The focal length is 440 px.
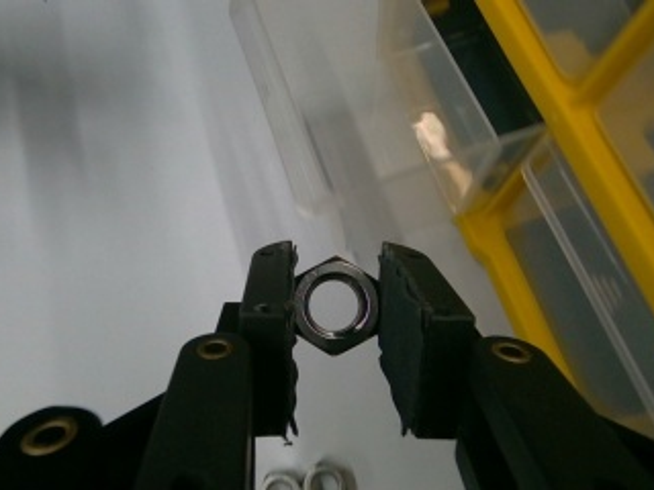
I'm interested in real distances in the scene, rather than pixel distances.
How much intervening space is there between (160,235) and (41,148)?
0.12m

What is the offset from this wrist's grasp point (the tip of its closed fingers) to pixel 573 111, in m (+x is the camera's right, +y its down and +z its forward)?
(0.083, -0.054, 0.044)

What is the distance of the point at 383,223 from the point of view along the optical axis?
22.5 cm

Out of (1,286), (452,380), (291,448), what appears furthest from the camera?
(1,286)

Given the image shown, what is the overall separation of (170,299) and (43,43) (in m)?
0.24

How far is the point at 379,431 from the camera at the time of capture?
233 mm

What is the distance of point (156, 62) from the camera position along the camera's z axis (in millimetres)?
320

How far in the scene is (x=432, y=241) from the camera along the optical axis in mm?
269

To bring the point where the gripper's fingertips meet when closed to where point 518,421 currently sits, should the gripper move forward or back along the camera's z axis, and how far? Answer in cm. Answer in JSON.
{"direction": "back", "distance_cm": 5.6}

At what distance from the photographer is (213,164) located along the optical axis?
0.29 meters

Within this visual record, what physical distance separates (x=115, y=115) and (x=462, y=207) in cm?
24.3

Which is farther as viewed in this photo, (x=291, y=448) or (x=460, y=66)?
(x=460, y=66)

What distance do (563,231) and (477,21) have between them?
0.16 metres

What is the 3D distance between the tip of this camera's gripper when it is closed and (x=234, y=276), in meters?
0.16

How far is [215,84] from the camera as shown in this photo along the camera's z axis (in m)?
0.31

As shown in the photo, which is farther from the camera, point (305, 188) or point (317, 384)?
point (317, 384)

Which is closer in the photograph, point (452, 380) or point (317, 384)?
point (452, 380)

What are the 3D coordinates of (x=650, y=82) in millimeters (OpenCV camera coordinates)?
(91, -46, 133)

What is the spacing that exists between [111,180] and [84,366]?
0.400 feet

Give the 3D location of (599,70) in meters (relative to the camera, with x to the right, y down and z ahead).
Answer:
(0.084, -0.054, 0.143)

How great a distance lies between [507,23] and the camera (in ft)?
0.56

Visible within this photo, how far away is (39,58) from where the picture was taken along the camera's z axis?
0.32 meters

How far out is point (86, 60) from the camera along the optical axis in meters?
0.32

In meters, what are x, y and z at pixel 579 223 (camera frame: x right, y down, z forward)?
(0.090, -0.008, 0.167)

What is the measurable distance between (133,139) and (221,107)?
65mm

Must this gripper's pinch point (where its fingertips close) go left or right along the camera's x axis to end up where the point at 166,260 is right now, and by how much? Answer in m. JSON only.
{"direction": "left", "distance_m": 0.099}

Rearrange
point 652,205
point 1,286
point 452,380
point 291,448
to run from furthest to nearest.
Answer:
point 1,286 > point 291,448 > point 652,205 > point 452,380
